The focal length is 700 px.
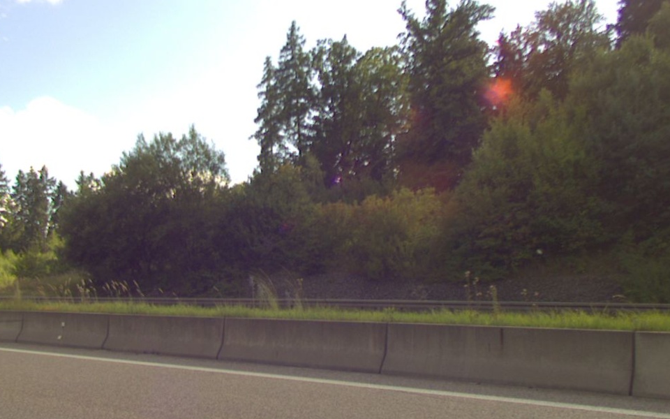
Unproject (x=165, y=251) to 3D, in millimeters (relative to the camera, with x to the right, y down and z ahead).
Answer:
(-12514, 2957, 50085)

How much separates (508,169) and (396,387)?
27960 mm

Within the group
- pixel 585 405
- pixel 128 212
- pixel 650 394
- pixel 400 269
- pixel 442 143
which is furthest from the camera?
pixel 442 143

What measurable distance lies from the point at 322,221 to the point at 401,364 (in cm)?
3180

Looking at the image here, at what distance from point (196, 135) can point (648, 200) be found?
28185 mm

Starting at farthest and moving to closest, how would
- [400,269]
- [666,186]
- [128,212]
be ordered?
[128,212] > [400,269] > [666,186]

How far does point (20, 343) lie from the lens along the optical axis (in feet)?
54.6

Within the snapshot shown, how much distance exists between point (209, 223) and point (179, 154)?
16.6 feet

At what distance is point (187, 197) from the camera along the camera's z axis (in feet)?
144

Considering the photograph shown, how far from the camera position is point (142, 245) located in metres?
48.3

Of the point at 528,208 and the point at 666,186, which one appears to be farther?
the point at 528,208

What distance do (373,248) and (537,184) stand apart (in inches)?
341

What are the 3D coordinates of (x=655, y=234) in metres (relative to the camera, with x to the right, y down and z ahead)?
(13.64, 1.15, 33.09)

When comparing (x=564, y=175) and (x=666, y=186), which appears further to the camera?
(x=564, y=175)

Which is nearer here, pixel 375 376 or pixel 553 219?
pixel 375 376

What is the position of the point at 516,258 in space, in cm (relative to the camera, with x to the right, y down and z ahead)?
(831, 230, 3441)

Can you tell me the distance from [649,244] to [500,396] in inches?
1029

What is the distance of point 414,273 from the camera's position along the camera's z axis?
1502 inches

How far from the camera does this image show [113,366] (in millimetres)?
12062

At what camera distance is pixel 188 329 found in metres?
13.7

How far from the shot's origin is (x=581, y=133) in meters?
36.9

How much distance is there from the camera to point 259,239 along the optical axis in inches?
1727

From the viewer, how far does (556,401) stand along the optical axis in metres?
8.93
